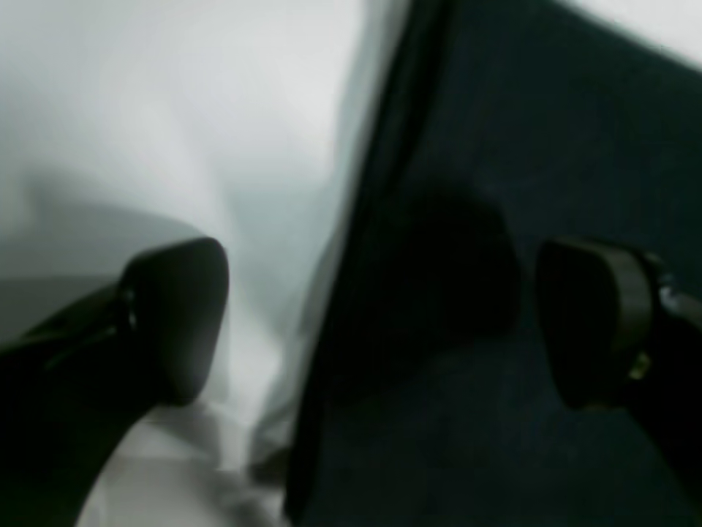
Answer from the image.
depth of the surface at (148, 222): 134 millimeters
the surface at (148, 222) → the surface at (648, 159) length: 161 millimeters
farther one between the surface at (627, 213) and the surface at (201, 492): The surface at (201, 492)
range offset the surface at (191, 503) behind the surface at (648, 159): 23 millimeters
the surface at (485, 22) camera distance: 133 millimeters
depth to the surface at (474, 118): 110 millimeters
